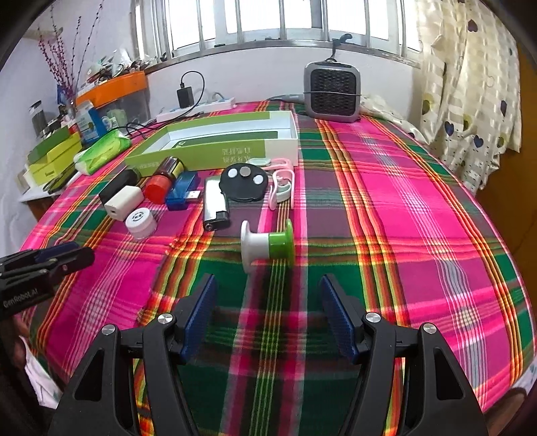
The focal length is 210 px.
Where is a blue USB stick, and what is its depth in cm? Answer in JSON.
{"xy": [183, 189], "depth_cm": 19.1}
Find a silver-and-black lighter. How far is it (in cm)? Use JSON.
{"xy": [214, 207], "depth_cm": 17.3}
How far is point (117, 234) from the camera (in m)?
0.172
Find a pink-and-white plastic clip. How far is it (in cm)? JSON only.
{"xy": [282, 186], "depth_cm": 18.5}
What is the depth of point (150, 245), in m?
0.158
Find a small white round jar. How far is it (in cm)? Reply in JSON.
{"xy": [140, 221], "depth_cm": 15.5}
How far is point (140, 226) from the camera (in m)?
0.155
